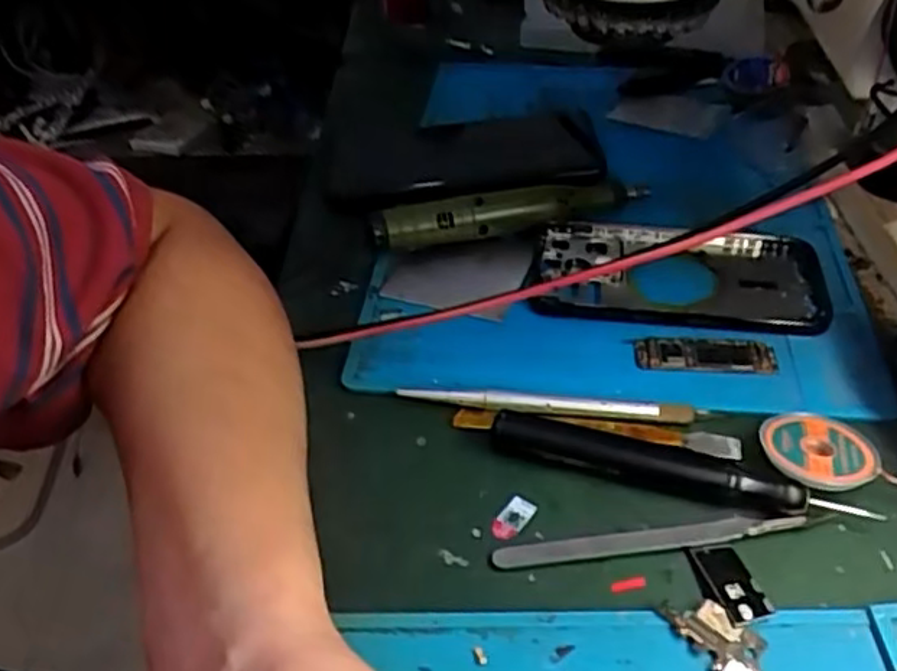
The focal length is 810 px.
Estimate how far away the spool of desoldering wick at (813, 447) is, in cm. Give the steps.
Opposite edges: (758, 438), (882, 469)
Actual size across the view: about 5.1 cm
Size in the image = sqrt((882 - 758)^2 + (469 - 438)^2) = 128 px
Depth = focal length * actual size / size in the image = 810 * 5.1 / 128 = 32.3 cm
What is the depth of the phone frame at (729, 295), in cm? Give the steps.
Opposite edges: (530, 264), (826, 288)
Actual size across the view: about 15.3 cm
Size in the image = sqrt((826 - 530)^2 + (288 - 264)^2) = 297 px
Depth = focal length * actual size / size in the image = 810 * 15.3 / 297 = 41.7 cm
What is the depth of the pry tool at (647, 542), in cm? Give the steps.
Opposite edges: (491, 560), (808, 519)
Actual size across the view: about 12.0 cm
Size in the image = sqrt((808 - 491)^2 + (560 - 519)^2) = 320 px
Depth = focal length * actual size / size in the image = 810 * 12.0 / 320 = 30.4 cm
